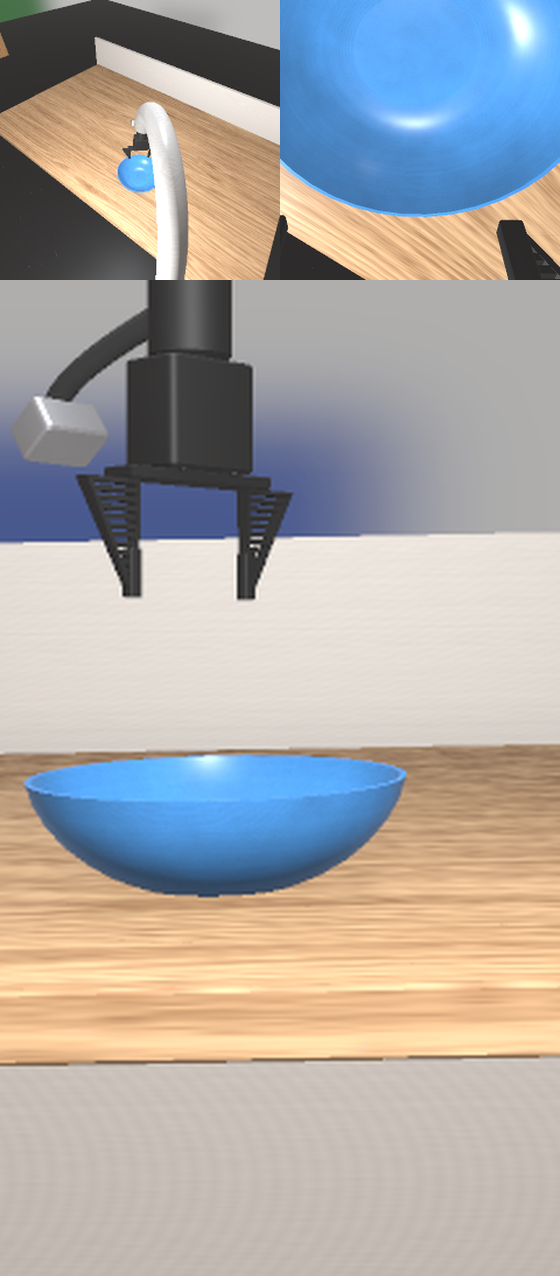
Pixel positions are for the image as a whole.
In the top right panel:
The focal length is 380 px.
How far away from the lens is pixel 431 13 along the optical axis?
22.5 cm

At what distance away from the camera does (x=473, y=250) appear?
37.7cm

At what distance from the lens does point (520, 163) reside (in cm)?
25.0

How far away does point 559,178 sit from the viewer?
31.7 cm

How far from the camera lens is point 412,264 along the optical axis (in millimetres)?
391

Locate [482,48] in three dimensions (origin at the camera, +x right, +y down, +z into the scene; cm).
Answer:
(3.9, -5.8, 23.9)

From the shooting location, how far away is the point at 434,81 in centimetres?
25.4

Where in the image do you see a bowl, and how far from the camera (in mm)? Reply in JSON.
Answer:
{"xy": [420, 71], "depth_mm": 249}

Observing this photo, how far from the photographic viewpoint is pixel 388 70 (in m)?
0.248

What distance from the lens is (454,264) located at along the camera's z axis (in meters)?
0.392
